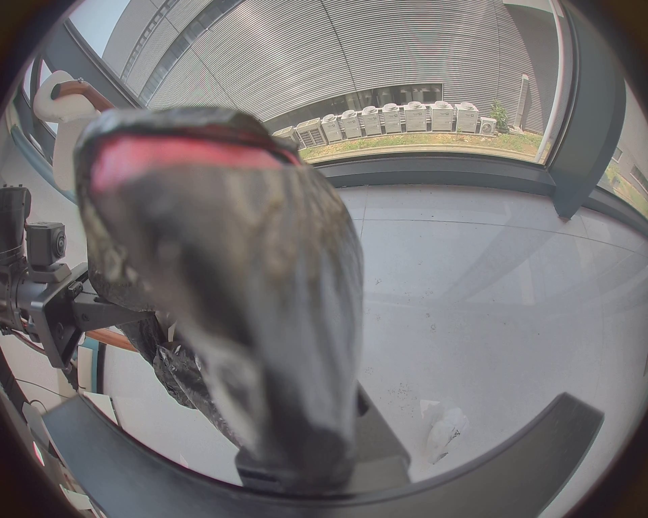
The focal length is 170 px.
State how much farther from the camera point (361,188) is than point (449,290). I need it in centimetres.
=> 21 cm
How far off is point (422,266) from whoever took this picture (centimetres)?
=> 39 cm
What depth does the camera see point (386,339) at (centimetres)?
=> 35 cm
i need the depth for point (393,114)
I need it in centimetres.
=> 39 cm
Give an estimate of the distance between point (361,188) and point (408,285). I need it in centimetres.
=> 35 cm
